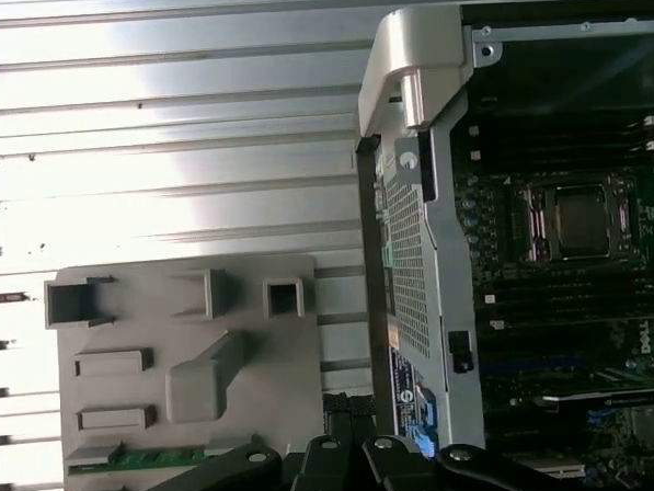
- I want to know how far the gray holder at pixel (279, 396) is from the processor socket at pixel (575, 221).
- 284 mm
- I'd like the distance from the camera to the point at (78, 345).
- 355 mm
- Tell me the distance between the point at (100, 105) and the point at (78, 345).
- 206 mm
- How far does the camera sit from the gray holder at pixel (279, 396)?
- 361 mm
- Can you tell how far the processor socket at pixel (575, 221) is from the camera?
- 358 mm
